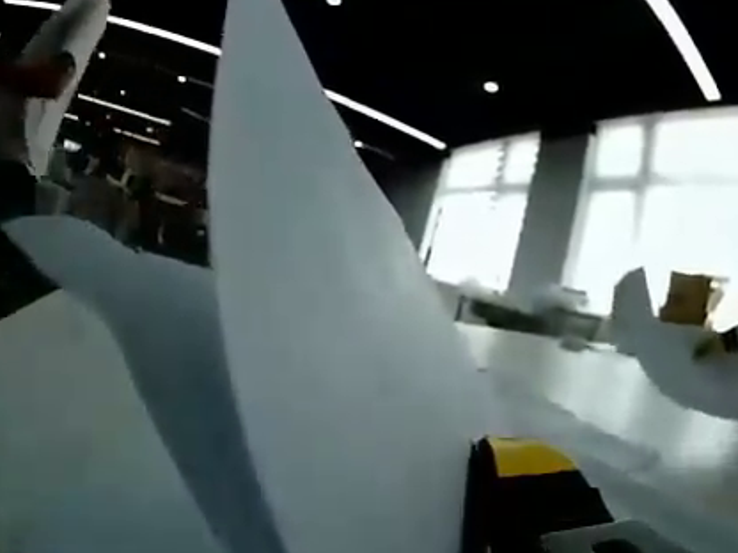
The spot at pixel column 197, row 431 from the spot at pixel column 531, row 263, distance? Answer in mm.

About 3398 mm.

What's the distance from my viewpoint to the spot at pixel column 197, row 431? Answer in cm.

About 20.2 cm.

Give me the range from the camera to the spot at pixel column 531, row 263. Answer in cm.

About 319.7 cm.

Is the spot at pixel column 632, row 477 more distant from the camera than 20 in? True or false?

False.

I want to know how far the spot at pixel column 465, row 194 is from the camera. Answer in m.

About 4.423 m.

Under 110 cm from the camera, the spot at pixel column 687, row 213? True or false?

False.

